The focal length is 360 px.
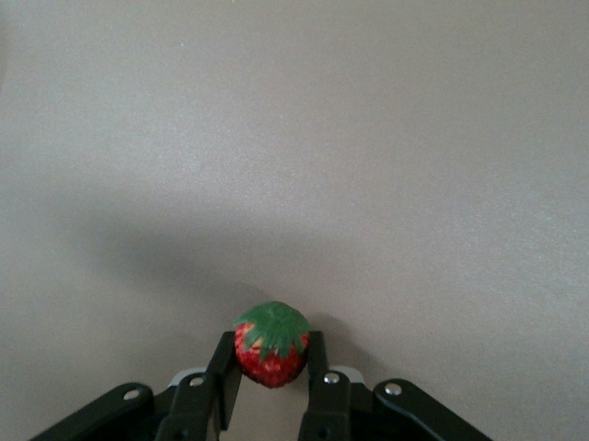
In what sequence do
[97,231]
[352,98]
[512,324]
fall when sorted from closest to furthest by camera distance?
1. [512,324]
2. [352,98]
3. [97,231]

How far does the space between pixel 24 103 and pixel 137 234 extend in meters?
0.124

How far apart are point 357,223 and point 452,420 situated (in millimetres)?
97

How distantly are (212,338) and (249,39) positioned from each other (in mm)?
164

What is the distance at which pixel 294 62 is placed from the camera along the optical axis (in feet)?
0.624

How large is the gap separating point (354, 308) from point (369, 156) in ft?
0.246

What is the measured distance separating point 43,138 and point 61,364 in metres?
0.139

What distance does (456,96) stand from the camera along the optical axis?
0.170 metres

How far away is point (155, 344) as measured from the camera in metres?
0.194

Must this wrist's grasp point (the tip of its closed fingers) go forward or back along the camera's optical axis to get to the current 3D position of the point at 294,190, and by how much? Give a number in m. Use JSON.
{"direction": "forward", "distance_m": 0.020}

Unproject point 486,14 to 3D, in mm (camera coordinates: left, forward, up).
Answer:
(-92, 170, 101)

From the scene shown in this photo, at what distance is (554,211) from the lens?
0.157m

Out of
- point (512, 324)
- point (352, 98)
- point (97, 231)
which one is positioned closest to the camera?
point (512, 324)

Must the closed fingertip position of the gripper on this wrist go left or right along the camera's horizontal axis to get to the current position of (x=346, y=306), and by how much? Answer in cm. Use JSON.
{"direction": "right", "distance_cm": 3.5}

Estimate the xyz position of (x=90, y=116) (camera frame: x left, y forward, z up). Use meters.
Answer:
(0.126, 0.216, 0.065)

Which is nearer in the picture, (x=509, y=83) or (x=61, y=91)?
(x=509, y=83)

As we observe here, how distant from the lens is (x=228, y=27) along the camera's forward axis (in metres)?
0.200

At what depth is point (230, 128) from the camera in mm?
195

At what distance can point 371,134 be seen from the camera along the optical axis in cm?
17.8

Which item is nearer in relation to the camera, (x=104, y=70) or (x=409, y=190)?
(x=409, y=190)

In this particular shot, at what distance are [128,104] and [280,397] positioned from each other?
0.186m

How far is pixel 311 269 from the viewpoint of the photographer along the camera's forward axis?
0.584ft

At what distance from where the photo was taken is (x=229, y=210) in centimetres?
19.0

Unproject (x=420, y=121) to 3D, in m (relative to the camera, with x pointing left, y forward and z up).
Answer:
(-0.060, 0.173, 0.049)

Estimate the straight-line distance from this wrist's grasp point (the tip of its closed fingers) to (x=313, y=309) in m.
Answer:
0.028

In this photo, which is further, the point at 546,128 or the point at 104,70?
the point at 104,70

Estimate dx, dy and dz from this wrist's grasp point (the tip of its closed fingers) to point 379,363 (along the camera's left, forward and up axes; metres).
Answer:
(-0.050, 0.003, -0.007)
